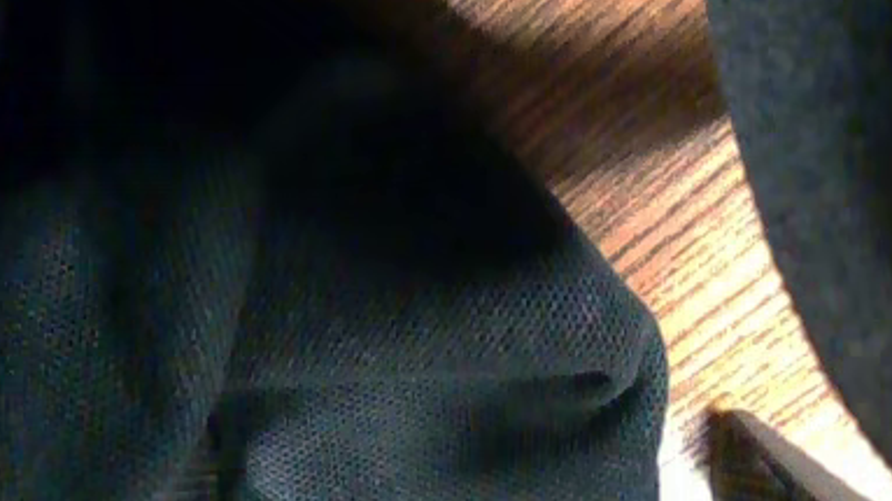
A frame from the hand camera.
To line the hand up with the dark fabric at column 110, row 234, how far left or right, and how far up or down? Tell me briefly.

Slide 3.6 cm to the left and 3.3 cm up.

In this picture, how far from the camera is the dark fabric at column 110, row 234? Tell me briefly.

Approximately 7.8 cm.

